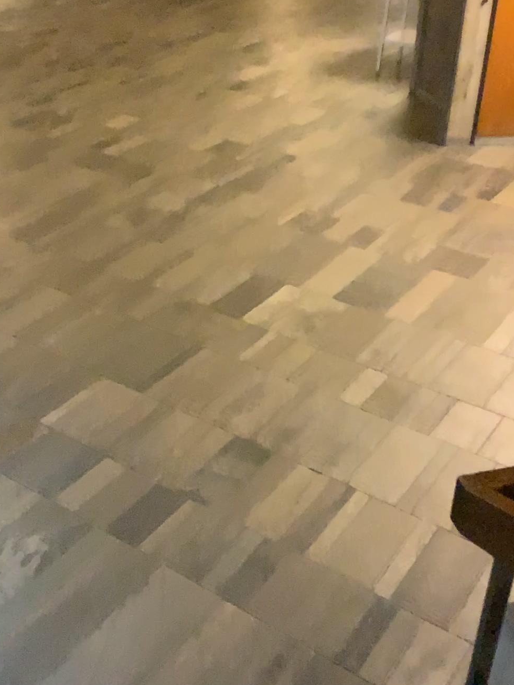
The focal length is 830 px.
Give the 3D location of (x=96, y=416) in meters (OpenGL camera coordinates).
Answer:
(-0.67, -0.31, -3.48)

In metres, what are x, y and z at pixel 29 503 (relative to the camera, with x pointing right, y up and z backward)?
(-0.83, -0.59, -3.04)

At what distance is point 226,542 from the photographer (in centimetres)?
290

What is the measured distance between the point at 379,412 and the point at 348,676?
4.28 feet

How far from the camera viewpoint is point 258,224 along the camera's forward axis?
4.99 m

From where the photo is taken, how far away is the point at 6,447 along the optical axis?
10.8ft

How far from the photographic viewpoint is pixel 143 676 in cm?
243

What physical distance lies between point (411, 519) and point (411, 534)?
85mm

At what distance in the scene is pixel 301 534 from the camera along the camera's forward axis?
9.62ft

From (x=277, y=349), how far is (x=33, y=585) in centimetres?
166

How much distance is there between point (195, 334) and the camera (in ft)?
13.2

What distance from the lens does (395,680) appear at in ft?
8.03

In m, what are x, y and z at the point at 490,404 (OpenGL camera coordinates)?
(1.00, -0.27, -3.58)

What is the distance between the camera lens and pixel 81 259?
15.3 feet

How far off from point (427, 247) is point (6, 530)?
2.93 meters

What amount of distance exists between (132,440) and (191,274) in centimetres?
139

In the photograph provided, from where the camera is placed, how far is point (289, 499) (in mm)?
3081
